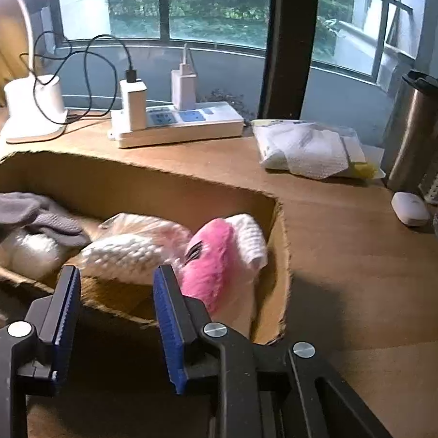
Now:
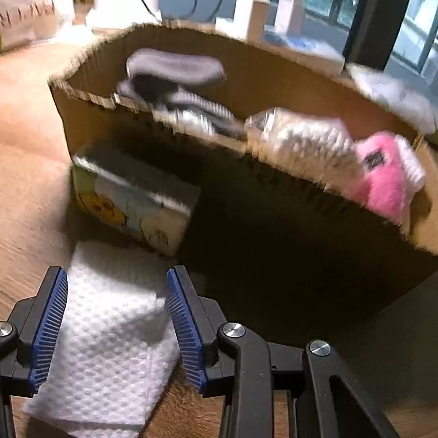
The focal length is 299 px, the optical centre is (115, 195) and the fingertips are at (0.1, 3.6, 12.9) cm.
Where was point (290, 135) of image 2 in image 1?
[92, 252]
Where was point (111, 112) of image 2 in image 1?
out of view
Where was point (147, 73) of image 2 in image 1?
out of view
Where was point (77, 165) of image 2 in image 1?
out of view
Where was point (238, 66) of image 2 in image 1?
[89, 178]
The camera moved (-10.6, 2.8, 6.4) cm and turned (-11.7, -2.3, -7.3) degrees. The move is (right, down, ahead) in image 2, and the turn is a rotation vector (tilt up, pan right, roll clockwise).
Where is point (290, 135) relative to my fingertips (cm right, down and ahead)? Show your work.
In image 1: (92, 252)
Lens distortion: too large to triangulate
Estimated depth ~ 14.3 cm
Right of the camera ~ 9.7 cm
Down from the camera ~ -3.3 cm
From the fingertips = (right, down, depth) - fingertips = (9.7, -3.3, 14.3) - (0.1, 3.6, 12.9) = (9.6, -6.9, 1.4) cm
Between the fingers? no
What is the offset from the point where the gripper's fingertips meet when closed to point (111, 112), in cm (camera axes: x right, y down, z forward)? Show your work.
In image 1: out of view, so can't triangulate
Estimated depth ~ 14.3 cm
Right of the camera = (x - centre x) * depth / focal length = (111 - 115) * 14.3 / 299 = -0.2 cm
Down from the camera = (y - centre y) * depth / focal length = (112 - 195) * 14.3 / 299 = -4.0 cm
From the fingertips = (right, down, depth) - fingertips = (-0.2, -4.0, 14.3) - (0.1, 3.6, 12.9) = (-0.3, -7.6, 1.4) cm
Between the fingers? no
